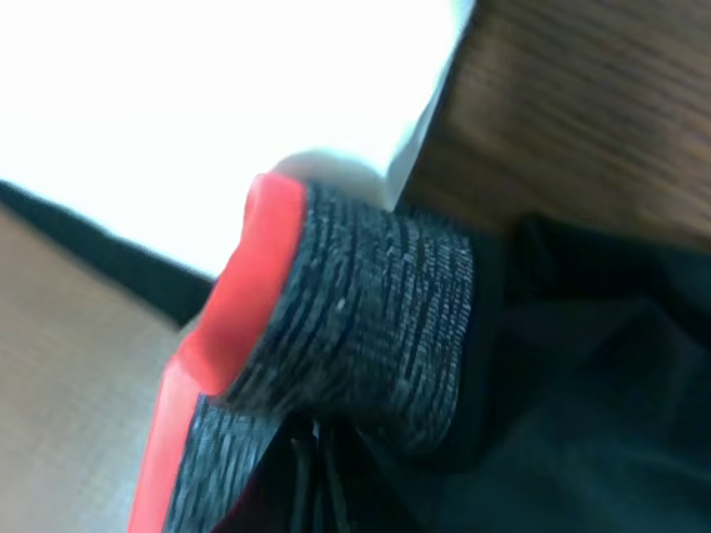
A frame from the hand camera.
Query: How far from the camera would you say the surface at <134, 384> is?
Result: Approximately 6.3 inches
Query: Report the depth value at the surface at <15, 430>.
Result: Approximately 6.3 inches
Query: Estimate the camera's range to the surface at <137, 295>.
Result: Approximately 6.2 inches
